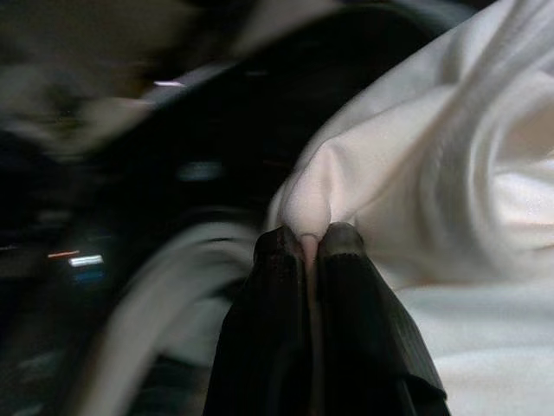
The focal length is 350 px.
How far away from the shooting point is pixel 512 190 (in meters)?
0.079

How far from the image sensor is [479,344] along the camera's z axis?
0.088 m

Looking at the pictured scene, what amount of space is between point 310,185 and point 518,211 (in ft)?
0.163

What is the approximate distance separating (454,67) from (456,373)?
83 millimetres

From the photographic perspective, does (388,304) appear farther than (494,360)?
No

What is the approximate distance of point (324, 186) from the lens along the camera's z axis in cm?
9.5

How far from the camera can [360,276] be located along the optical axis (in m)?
0.072

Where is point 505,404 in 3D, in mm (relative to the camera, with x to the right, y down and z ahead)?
(56, 48, 87)

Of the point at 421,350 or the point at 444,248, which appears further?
the point at 444,248

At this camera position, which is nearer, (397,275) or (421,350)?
(421,350)

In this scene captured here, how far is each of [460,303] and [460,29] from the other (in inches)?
3.25

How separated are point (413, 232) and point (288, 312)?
1.78 inches

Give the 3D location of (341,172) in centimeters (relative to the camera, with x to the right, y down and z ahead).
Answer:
(1.7, -1.1, 9.7)

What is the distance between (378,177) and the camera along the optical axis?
3.80 inches

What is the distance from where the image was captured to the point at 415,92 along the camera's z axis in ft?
0.334

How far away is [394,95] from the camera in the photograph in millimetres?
105

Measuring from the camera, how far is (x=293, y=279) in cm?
7.2

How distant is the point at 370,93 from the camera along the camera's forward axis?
4.35 inches

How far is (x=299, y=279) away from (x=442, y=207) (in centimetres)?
4.1

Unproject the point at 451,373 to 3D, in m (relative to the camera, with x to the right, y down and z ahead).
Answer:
(0.043, 0.041, 0.087)

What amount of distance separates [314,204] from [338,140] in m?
0.020
